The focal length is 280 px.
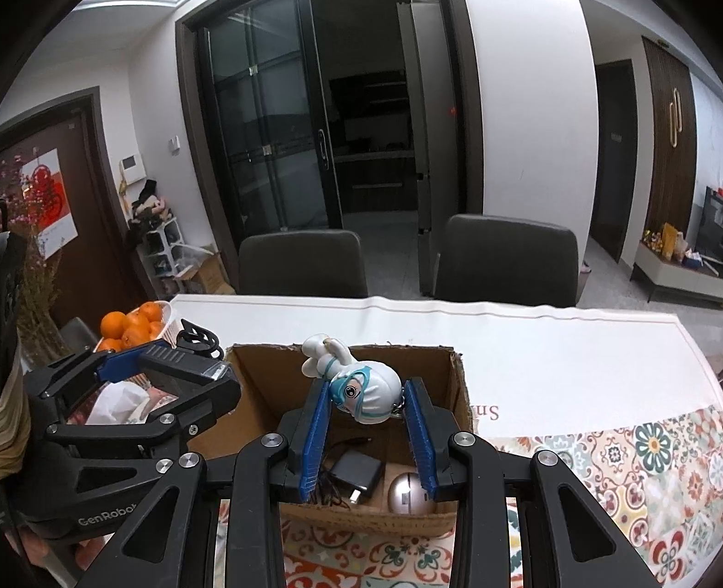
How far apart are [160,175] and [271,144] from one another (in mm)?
871

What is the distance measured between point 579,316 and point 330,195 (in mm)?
1283

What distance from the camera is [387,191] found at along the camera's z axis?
3.10 m

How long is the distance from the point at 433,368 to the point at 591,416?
28.0 centimetres

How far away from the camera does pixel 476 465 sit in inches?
2.37

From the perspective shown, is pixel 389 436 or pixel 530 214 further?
pixel 530 214

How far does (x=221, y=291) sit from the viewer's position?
1741 mm

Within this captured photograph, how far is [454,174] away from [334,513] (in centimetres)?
149.1

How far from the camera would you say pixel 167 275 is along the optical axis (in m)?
1.58

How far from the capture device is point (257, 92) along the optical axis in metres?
1.17

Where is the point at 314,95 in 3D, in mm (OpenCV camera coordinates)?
(-231, -980, 1134)

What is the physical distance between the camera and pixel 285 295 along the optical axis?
0.70 m

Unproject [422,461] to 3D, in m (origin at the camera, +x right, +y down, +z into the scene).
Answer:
(0.018, 0.049, 0.072)

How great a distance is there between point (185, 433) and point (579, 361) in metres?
0.52

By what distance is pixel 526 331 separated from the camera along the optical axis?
44.6 centimetres

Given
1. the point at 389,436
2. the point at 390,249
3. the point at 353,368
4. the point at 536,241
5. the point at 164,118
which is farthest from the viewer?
the point at 390,249

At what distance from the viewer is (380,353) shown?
25.3 cm

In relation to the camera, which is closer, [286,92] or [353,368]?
[353,368]

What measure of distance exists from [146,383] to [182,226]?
164.6cm

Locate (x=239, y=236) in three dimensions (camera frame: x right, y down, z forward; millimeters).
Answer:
(-798, -387, 1706)

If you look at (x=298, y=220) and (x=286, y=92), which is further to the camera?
(x=298, y=220)

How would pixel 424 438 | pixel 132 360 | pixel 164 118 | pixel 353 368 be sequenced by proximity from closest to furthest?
pixel 424 438 → pixel 353 368 → pixel 132 360 → pixel 164 118

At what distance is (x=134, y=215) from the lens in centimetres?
140.5
